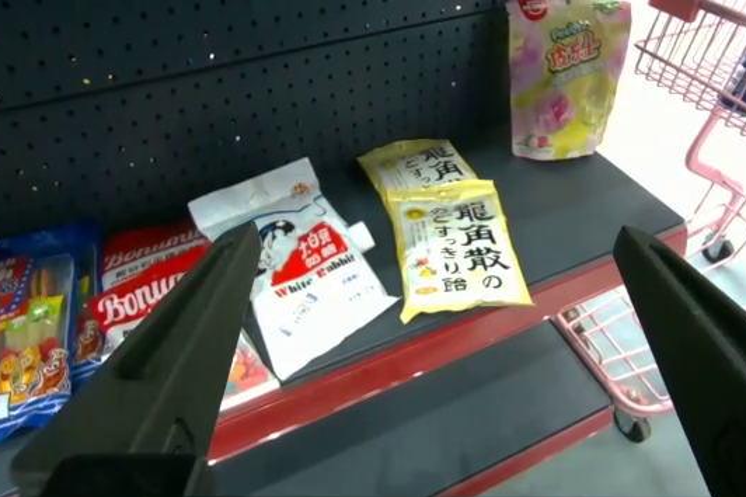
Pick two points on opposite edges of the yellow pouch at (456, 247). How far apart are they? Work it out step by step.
Real size ≈ 12.1 cm
Endpoints: (399, 256), (509, 240)
Size in pixels = √((509 − 399)² + (256 − 240)²) = 111 px
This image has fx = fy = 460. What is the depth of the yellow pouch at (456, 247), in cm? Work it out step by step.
Distance = focal length × real size ÷ size in pixels = 460 × 12.1 ÷ 111 = 50.1 cm
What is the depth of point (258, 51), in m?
0.487
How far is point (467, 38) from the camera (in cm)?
57.9
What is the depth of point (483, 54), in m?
0.603
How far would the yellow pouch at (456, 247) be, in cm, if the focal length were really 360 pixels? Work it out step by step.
Distance = focal length × real size ÷ size in pixels = 360 × 12.1 ÷ 111 = 39.2 cm
